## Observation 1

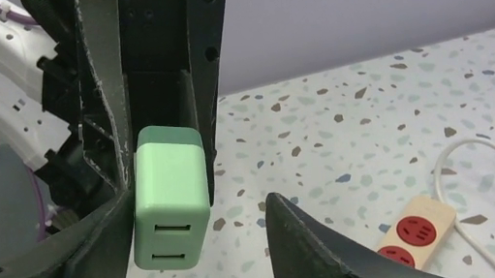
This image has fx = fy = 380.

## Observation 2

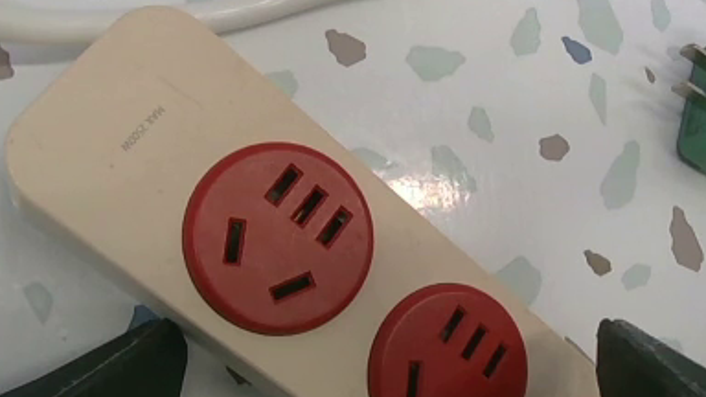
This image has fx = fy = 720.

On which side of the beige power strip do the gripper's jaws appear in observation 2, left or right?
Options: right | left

right

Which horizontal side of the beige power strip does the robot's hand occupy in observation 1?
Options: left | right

left

